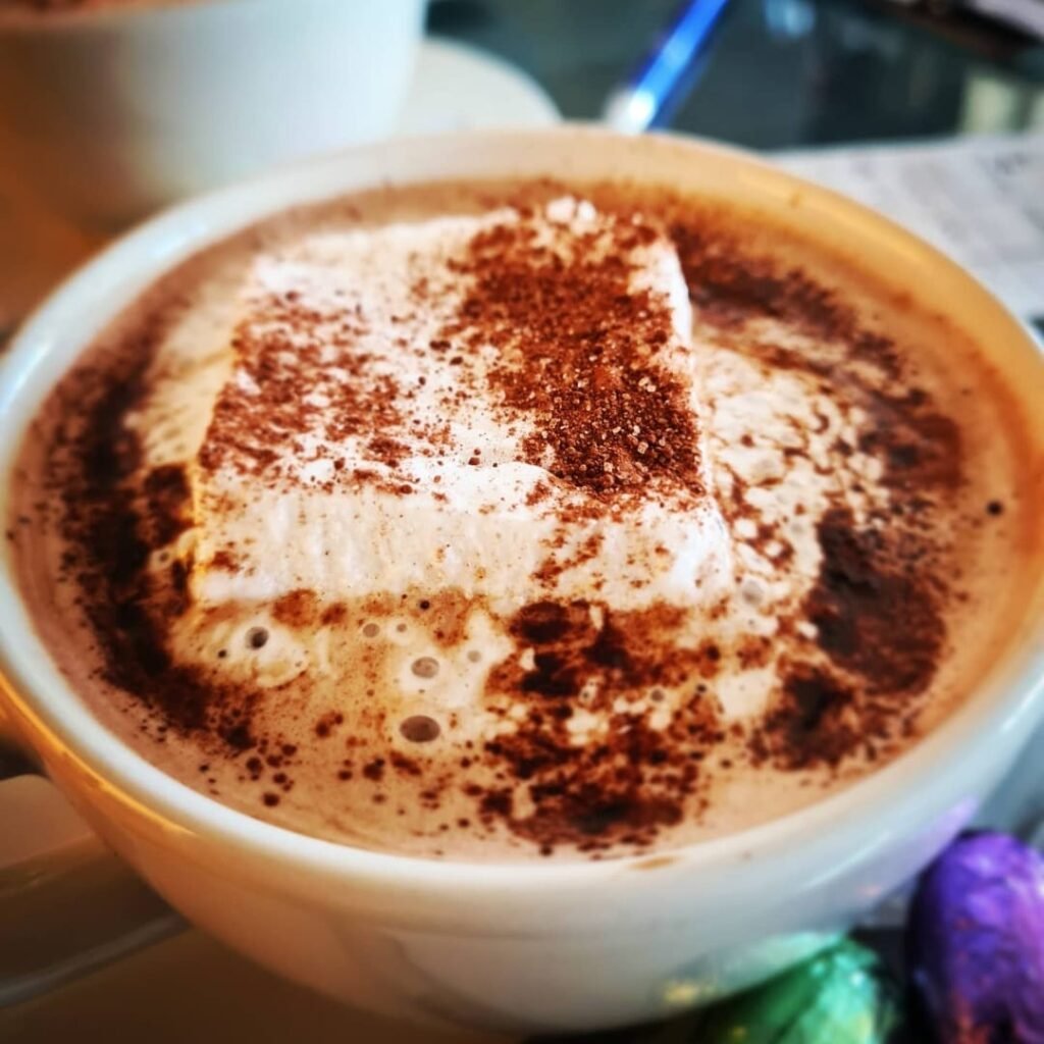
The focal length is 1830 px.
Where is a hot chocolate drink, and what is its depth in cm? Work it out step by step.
Position in the image: (526, 518)
Endpoints: (14, 525), (1031, 518)
Size in the image = √((1031 − 14)² + (525 − 518)²) = 1017 px
Physical size ≈ 10.3 cm
Depth = focal length × physical size / size in the image = 1830 × 10.3 / 1017 = 18.5 cm
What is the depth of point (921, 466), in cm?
19.8
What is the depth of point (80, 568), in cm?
19.2
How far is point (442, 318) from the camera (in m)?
0.211
